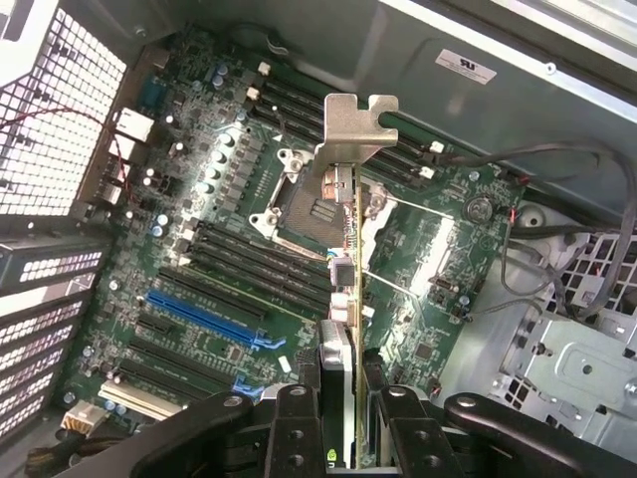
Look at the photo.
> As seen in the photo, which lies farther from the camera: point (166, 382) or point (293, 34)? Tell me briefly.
Point (166, 382).
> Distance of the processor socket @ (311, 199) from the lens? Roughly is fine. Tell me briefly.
Estimated at 0.31m.
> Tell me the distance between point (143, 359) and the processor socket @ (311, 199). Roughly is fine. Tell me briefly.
They're about 0.19m apart.
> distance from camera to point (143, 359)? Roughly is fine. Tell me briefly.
Close to 0.31m.
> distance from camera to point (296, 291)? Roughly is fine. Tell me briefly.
I'd estimate 0.31m.
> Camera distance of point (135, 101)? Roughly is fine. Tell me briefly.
It's about 0.29m away.
